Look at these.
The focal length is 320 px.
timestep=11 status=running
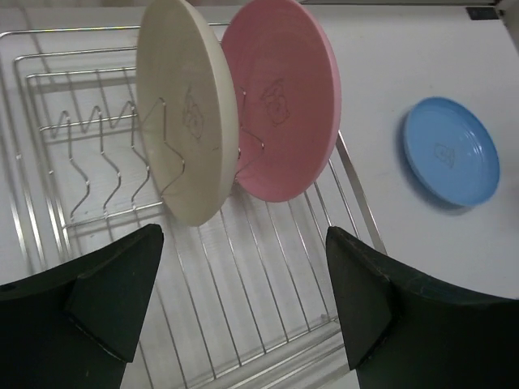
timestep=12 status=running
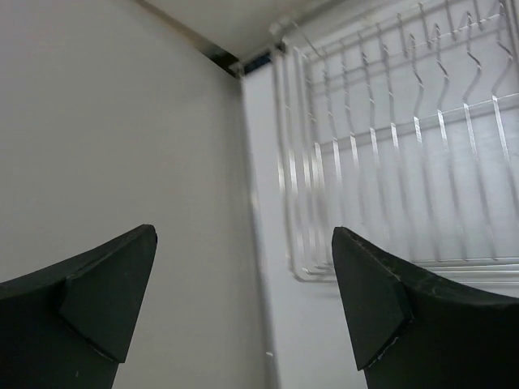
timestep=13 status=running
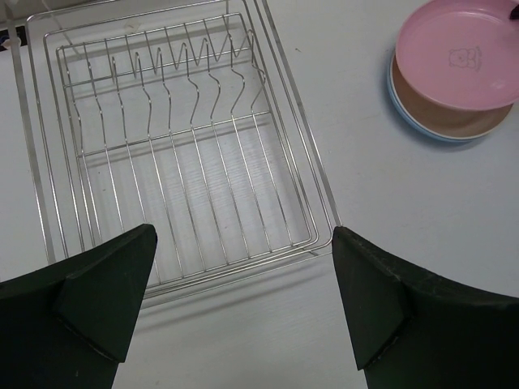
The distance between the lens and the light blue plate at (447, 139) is 47.2 cm.
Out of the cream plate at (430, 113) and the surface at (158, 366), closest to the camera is the surface at (158, 366).
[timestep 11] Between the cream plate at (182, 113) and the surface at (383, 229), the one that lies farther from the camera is the surface at (383, 229).
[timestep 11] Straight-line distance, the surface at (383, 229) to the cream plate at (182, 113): 34.1 cm.
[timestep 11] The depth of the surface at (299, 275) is 41.1 cm.
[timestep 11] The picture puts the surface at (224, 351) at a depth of 35.9 cm.
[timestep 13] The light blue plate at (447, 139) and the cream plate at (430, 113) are 4.5 cm apart.
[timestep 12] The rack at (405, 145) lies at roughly 46.3 cm from the camera.
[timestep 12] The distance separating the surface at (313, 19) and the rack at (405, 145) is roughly 29.5 cm.
